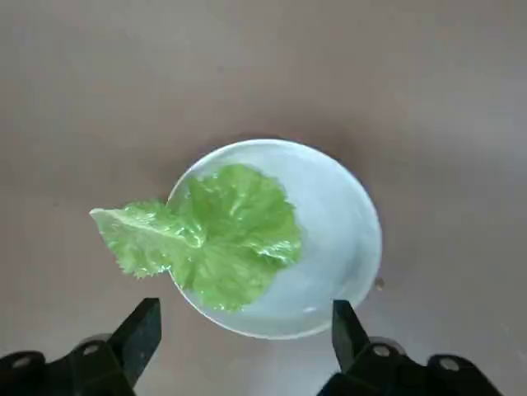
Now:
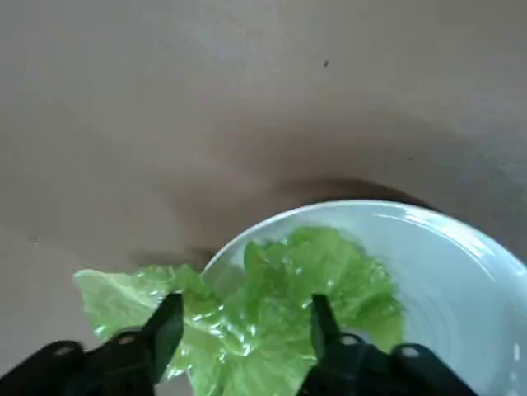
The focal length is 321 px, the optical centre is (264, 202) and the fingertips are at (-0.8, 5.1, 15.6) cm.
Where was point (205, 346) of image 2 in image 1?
[176, 249]
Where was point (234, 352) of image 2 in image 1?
[193, 245]
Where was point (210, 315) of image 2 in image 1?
[174, 225]
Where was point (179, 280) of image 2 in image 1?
[151, 208]
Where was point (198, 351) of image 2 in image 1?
[172, 253]
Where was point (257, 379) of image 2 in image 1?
[213, 268]
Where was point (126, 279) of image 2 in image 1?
[119, 212]
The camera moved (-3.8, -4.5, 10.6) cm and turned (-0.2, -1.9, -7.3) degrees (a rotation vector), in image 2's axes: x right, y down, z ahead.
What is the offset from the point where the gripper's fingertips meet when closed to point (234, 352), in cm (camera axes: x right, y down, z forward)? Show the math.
Same point in image 1: (193, 245)
Lens distortion: small
Corrected for the turn = (193, 245) rotated by (0.2, 1.9, 7.3) degrees = (199, 235)
Shift in y = 235 - 352 = -117 px
Pixels from centre = 235 - 202 = 33 px
Depth = (focal length * move down - pixels from centre * move ahead) / shift = (321 * (-4.5) - 33 * 10.6) / (-117) = (-1444.5 - 349.8) / (-117) = -1794.3 / (-117) = 15.3 cm
Right of the camera = (x - centre x) * depth / focal length = (234 - 264) * 15.3 / 321 = -1.4 cm
Down from the camera = (y - centre y) * depth / focal length = (352 - 202) * 15.3 / 321 = 7.1 cm
From the fingertips = (right, down, depth) - fingertips = (-1.4, 7.1, 15.3) - (-0.8, 5.1, 15.6) = (-0.6, 2.0, -0.3) cm
Would the fingertips close on that exact spot? no
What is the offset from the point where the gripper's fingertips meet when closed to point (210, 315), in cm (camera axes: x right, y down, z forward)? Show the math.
Same point in image 1: (174, 225)
Lens distortion: small
Corrected for the turn = (174, 225) rotated by (0.2, 1.9, 7.3) degrees = (183, 213)
Shift in y = 213 - 315 = -102 px
Pixels from centre = 213 - 202 = 11 px
Depth = (focal length * move down - pixels from centre * move ahead) / shift = (321 * (-4.5) - 11 * 10.6) / (-102) = (-1444.5 - 116.6) / (-102) = -1561.1 / (-102) = 15.3 cm
Right of the camera = (x - centre x) * depth / focal length = (210 - 264) * 15.3 / 321 = -2.6 cm
Down from the camera = (y - centre y) * depth / focal length = (315 - 202) * 15.3 / 321 = 5.4 cm
From the fingertips = (right, down, depth) - fingertips = (-2.6, 5.4, 15.3) - (-0.8, 5.1, 15.6) = (-1.8, 0.3, -0.3) cm
Would the fingertips close on that exact spot? yes
